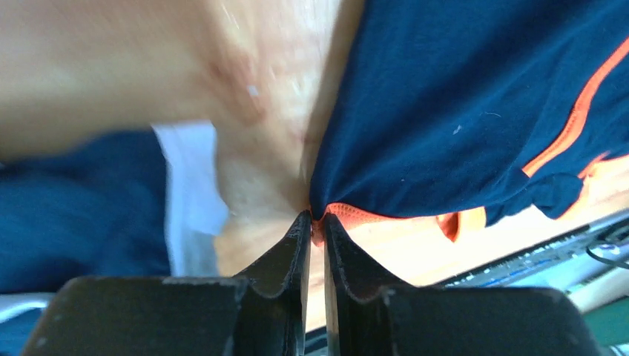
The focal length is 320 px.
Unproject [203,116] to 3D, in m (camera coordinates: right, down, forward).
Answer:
(-0.035, -0.019, 0.096)

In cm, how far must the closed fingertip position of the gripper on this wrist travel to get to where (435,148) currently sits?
6.5

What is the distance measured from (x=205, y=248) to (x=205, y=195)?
22mm

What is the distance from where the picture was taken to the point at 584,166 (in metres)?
0.23

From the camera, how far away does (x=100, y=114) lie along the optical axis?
85 millimetres

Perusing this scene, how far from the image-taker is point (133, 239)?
0.278 feet

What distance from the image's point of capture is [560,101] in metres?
0.16

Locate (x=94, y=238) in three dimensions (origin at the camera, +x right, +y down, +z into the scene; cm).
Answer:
(-5.8, 1.5, 8.2)

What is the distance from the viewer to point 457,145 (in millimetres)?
158

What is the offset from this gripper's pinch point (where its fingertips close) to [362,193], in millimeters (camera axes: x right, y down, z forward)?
(22, -12, 8)

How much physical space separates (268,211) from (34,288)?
81 mm

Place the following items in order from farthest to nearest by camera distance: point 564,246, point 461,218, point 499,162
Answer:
point 564,246, point 461,218, point 499,162

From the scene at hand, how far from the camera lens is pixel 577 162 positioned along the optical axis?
217mm

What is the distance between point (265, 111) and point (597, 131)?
0.21 meters

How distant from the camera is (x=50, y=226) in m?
0.08

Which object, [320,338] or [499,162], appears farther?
[320,338]

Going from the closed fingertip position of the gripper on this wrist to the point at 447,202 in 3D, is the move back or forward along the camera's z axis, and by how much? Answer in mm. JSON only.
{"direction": "forward", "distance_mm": 36}

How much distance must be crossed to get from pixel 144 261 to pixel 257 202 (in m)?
0.05

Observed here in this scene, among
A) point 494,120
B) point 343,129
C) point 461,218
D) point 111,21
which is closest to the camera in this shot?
point 111,21

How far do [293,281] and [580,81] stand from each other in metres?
0.17

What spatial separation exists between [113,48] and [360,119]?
7.8cm

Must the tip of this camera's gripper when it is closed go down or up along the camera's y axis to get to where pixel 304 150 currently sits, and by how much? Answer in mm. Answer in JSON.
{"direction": "up", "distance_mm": 29}

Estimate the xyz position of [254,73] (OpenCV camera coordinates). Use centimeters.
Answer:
(-1.9, -3.1, 9.2)

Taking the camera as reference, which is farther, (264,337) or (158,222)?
(158,222)

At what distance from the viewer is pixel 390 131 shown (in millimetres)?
131

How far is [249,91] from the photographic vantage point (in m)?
0.10
